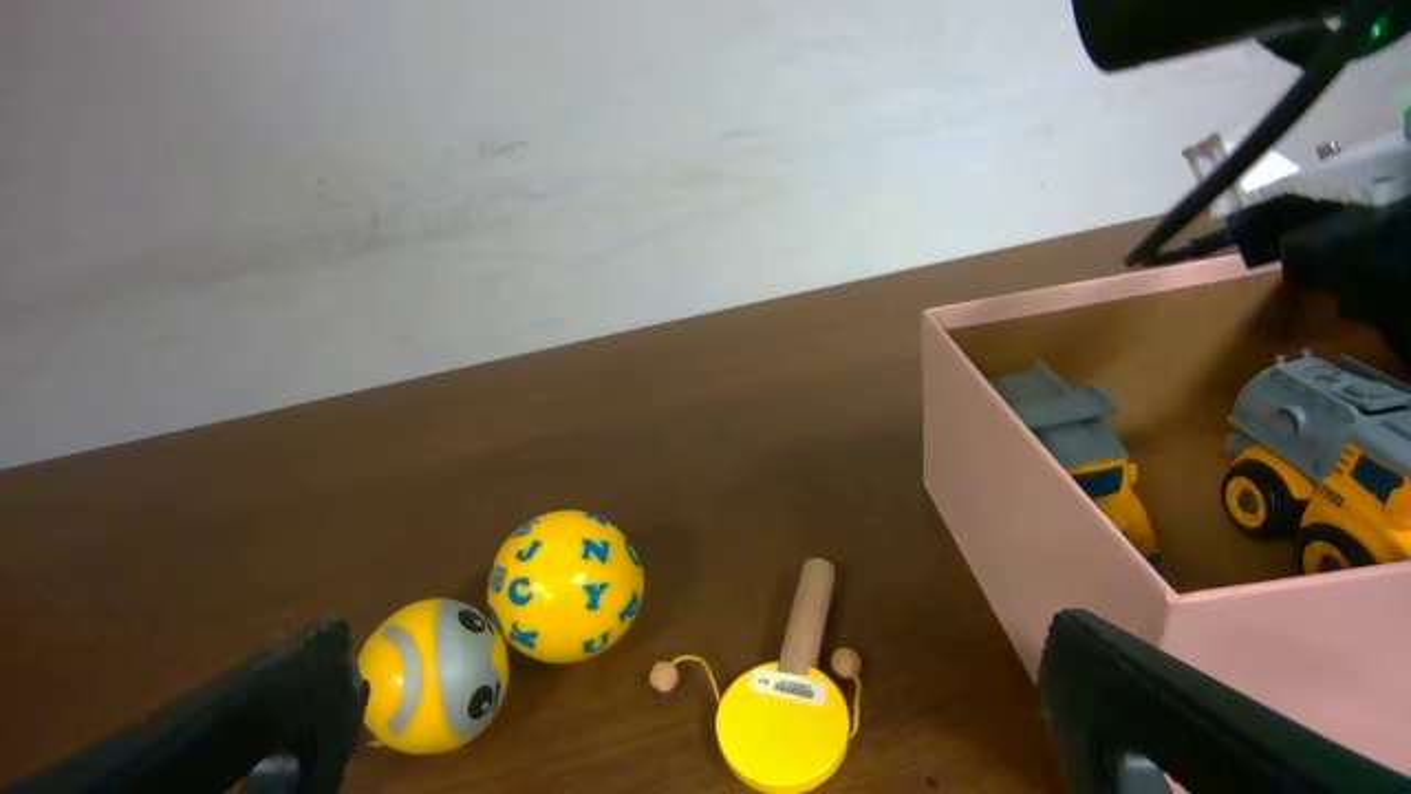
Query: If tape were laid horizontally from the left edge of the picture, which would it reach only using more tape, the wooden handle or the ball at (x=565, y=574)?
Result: the wooden handle
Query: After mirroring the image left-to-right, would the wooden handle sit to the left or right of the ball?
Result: left
